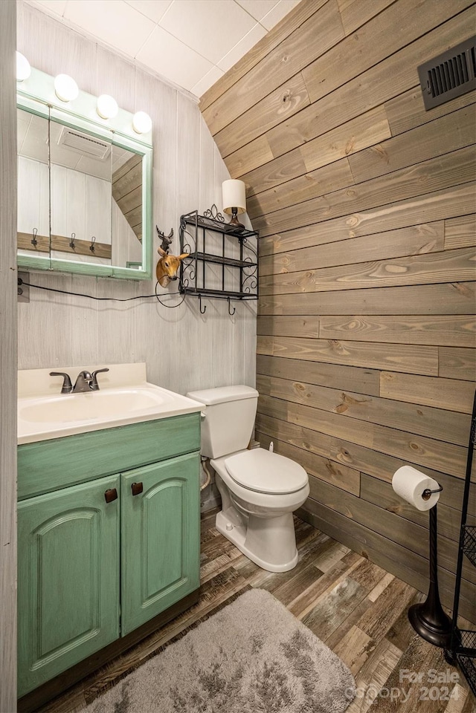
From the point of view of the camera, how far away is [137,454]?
1.19 metres

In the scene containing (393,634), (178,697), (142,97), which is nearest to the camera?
(178,697)

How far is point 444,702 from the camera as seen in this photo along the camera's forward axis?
108 cm

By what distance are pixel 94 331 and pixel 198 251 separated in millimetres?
781

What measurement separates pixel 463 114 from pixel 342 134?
0.50 m

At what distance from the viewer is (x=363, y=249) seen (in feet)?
5.52

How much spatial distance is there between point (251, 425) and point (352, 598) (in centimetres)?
95

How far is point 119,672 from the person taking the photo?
1.17 meters

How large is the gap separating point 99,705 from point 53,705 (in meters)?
0.15

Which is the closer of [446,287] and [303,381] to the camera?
[446,287]

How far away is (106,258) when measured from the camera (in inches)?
62.6

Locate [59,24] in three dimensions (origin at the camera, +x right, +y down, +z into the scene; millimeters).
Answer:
(-782, -1455, 1472)

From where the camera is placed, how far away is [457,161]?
1.32 m

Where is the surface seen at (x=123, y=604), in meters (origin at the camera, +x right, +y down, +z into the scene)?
(-0.40, 0.87, 1.18)

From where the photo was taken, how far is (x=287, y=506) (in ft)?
5.02

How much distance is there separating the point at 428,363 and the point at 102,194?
5.46 feet

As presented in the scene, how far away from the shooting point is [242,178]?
2.09 meters

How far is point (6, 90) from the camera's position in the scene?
513 millimetres

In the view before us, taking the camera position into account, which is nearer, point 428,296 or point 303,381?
point 428,296

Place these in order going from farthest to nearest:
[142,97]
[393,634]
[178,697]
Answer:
[142,97] → [393,634] → [178,697]

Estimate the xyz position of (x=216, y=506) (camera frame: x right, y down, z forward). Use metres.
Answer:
(-0.14, 0.97, 2.16)

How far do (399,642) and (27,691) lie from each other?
4.21 ft
